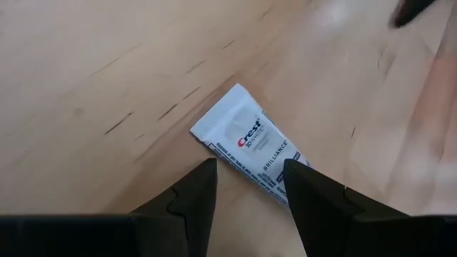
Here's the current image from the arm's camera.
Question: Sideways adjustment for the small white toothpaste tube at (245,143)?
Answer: 0.3 centimetres left, more or less.

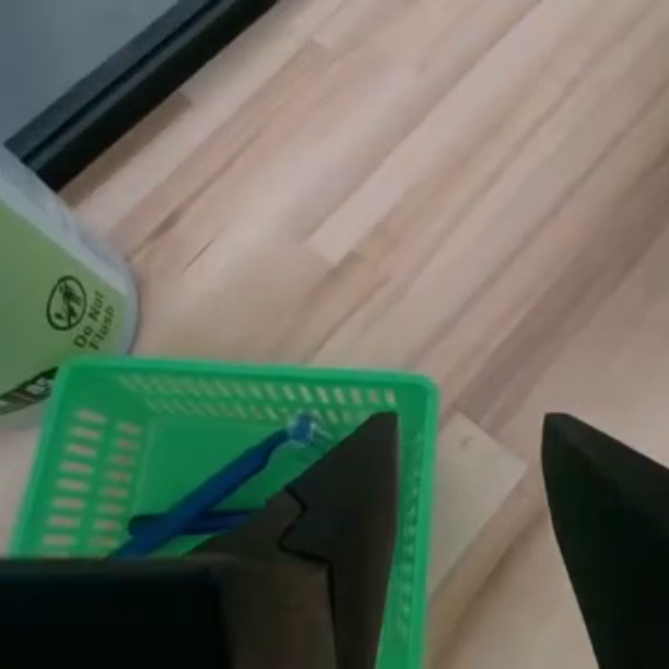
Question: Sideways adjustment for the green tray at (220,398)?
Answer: 9.5 centimetres left, more or less.

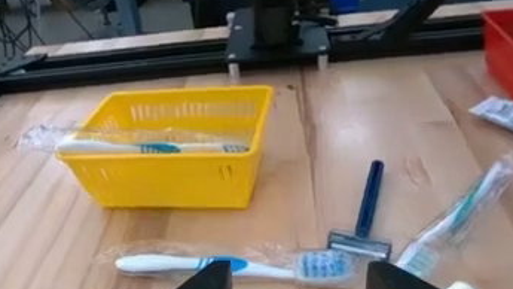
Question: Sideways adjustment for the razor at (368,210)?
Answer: 6.8 centimetres right, more or less.

